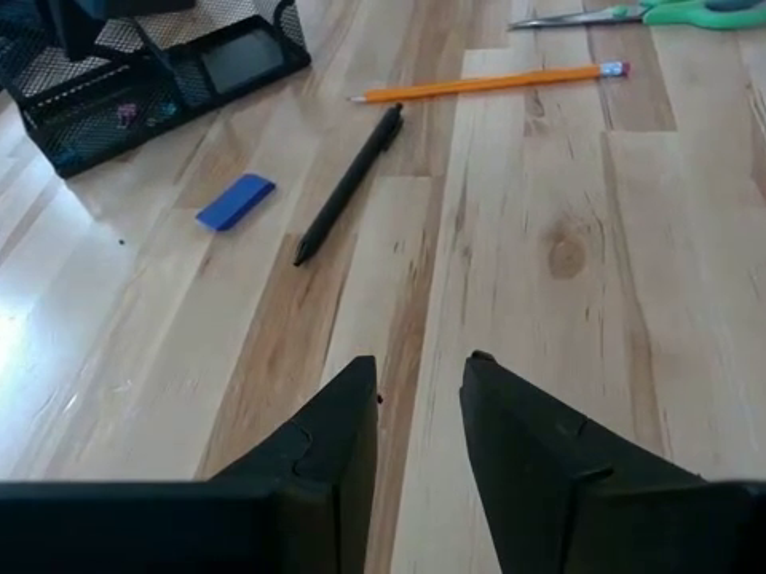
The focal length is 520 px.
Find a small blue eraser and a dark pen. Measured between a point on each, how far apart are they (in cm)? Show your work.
Small blue eraser: pixel (251, 188), depth ≈ 31.4 cm
Dark pen: pixel (385, 129), depth ≈ 32.8 cm
Gap in the image plane ≈ 9.1 cm
Depth gap = 32.8 - 31.4 = 1.4 cm
Total distance = sqrt(gap in the image plane^2 + depth gap^2) = sqrt(9.1^2 + 1.4^2) = 9.2 cm
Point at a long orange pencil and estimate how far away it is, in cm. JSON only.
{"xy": [616, 69], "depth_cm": 33.5}
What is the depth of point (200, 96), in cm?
36.9
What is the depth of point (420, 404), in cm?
21.8
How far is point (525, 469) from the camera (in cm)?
7.4
